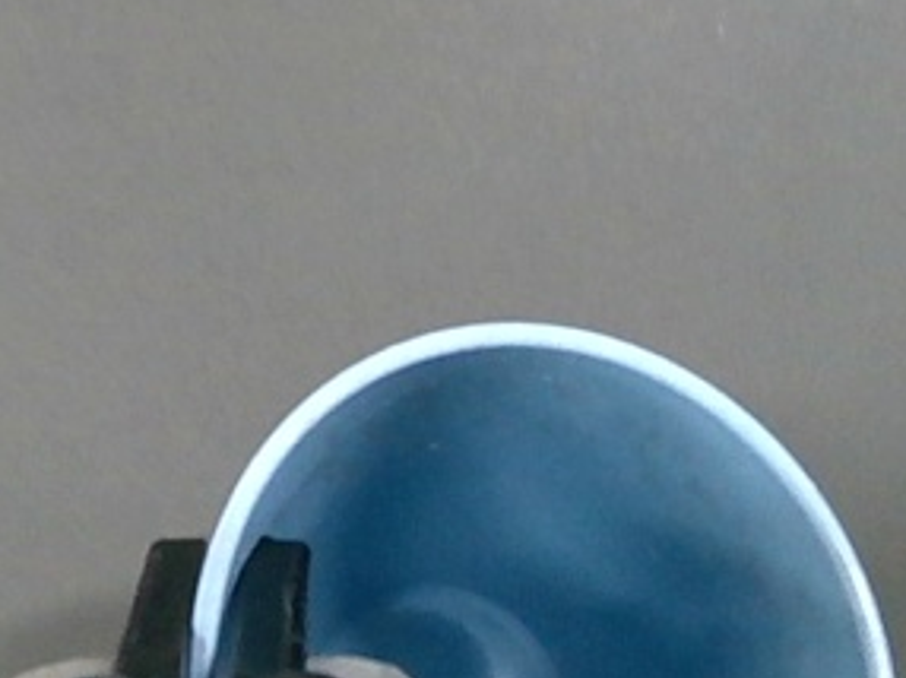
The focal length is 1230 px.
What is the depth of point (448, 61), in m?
0.277
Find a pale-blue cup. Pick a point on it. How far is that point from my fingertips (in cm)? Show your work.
Where the fingertips would meet: at (230, 668), depth ~ 16.4 cm
Pale-blue cup: at (533, 508), depth ~ 19.0 cm
Forward = object depth - fingertip depth = 19.0 - 16.4 = 2.6 cm
Right of the fingertips ~ 4.5 cm
Down from the fingertips ~ -1.5 cm
Total distance = sqrt(forward**2 + right**2 + down**2) = sqrt(2.6**2 + 4.5**2 + (-1.5)**2) = 5.4 cm
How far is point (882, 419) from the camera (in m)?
0.275
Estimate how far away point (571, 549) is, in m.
0.192
